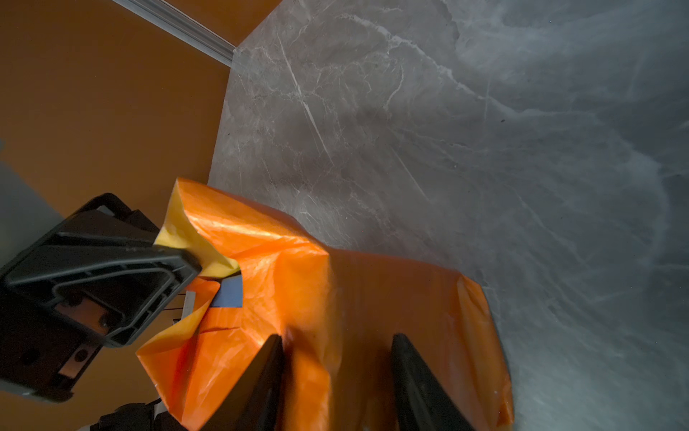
Question: pixel (x=406, y=124) further from lens than pixel (x=53, y=138)
(Y/N)
Answer: N

Question: How far away does pixel (x=586, y=160) sit from the point where this was shot?
Answer: 13.3 cm

Question: What depth would a depth sensor at the camera report for pixel (x=478, y=156)?
Answer: 17.4 cm

Question: Depth estimate for pixel (x=412, y=335), please.
Answer: 9.8 cm

Question: What's the distance from my viewpoint to pixel (x=97, y=129)?
Answer: 53.4 cm

Question: Give the depth of pixel (x=386, y=215) relative to the camera.
Answer: 22.2 cm

